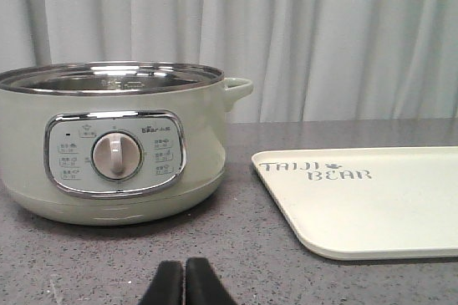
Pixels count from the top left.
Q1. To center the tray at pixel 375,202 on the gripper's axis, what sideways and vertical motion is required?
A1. Right by 0.213 meters, down by 0.111 meters.

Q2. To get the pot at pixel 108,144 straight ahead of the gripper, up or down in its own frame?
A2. Down.

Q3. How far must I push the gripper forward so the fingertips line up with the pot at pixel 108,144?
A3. 0.227 meters.

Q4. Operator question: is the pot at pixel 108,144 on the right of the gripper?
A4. No.

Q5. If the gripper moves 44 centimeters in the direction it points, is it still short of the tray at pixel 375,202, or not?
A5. No.

